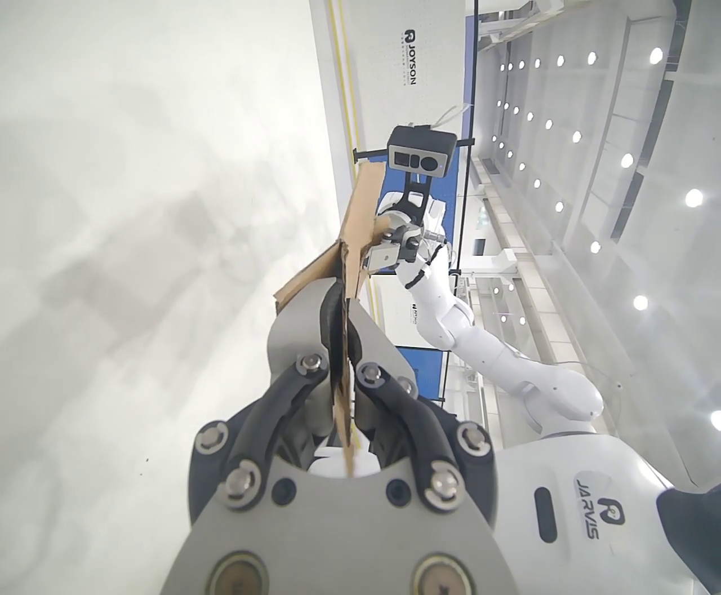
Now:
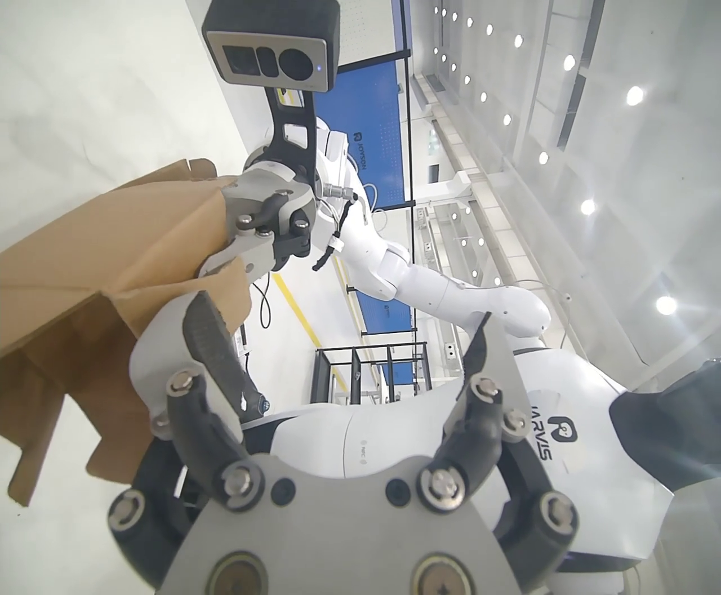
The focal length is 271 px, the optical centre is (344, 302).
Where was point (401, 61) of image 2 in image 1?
[465, 147]
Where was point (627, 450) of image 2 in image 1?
[672, 544]
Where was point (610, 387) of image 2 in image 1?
[659, 481]
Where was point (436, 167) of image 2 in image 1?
[482, 241]
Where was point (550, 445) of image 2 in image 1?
[598, 525]
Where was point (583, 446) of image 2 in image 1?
[630, 531]
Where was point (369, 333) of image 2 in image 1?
hidden
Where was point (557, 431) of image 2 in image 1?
[606, 513]
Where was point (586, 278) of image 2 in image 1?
[635, 376]
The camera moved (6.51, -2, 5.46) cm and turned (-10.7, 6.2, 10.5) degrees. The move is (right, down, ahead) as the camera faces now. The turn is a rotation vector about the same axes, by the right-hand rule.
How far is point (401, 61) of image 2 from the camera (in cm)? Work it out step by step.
Match in image 1: (465, 147)
Lens distortion: too large to triangulate
Estimated depth: about 227.7 cm
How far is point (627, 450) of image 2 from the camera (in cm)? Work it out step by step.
Match in image 1: (672, 544)
Lens distortion: too large to triangulate
Estimated depth: about 30.3 cm
